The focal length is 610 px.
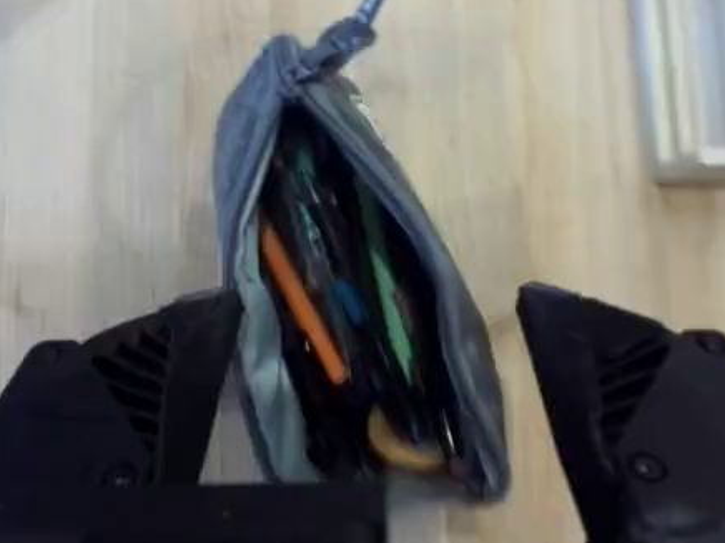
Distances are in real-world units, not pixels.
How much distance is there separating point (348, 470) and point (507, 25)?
267mm

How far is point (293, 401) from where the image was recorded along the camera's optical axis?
0.829ft

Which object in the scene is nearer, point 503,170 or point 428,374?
point 428,374

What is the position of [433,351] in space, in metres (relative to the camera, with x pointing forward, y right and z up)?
(0.285, 0.033, -0.037)

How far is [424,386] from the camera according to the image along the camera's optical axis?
0.944ft

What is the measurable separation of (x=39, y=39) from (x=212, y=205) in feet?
0.399

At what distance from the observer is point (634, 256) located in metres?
0.355

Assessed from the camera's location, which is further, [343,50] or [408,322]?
[408,322]

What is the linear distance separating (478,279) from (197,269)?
15.1 centimetres

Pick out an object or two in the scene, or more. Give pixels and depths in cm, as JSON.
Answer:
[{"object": "bag", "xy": [353, 286], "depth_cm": 28.6}]

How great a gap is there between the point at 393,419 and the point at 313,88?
0.508 ft

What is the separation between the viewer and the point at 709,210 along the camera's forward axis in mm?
367

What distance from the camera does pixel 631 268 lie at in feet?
1.162

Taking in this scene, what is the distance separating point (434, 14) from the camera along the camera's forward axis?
13.76 inches

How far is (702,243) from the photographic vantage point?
0.364 m

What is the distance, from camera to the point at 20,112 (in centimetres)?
30.7

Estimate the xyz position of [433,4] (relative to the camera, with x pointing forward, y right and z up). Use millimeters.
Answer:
(350, 41, 156)

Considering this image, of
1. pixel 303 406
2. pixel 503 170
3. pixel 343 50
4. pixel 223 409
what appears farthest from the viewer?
pixel 503 170
